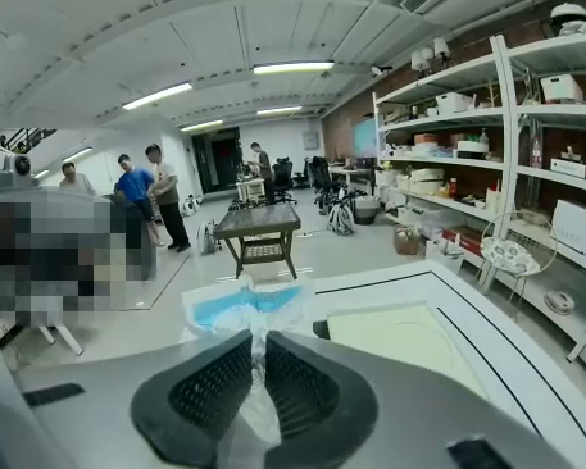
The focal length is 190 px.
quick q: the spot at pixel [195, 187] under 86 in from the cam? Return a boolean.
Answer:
false
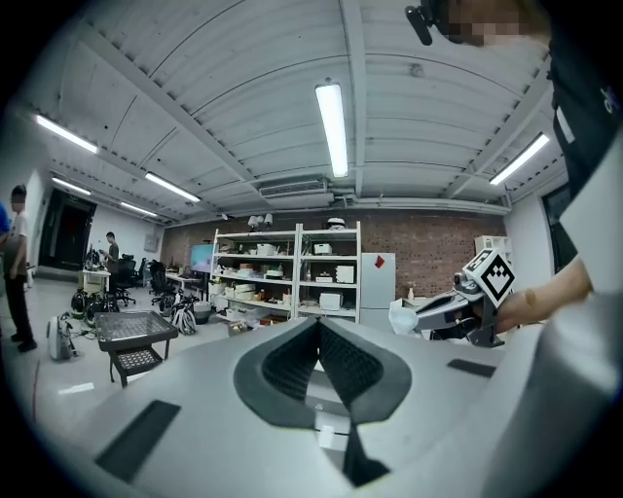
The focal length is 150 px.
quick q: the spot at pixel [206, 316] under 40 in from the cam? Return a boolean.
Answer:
false
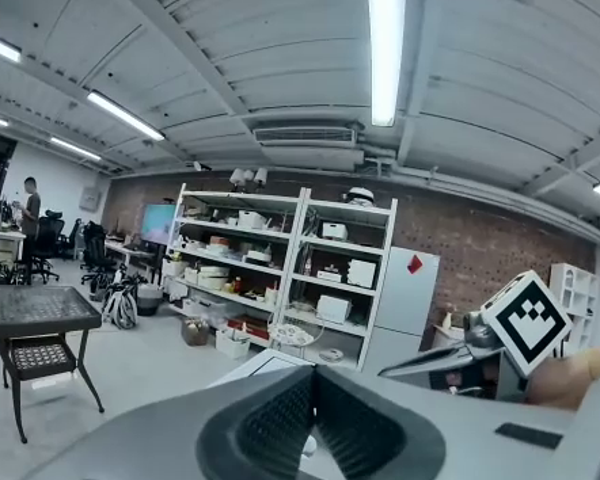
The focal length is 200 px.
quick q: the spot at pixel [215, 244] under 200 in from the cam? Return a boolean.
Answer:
true
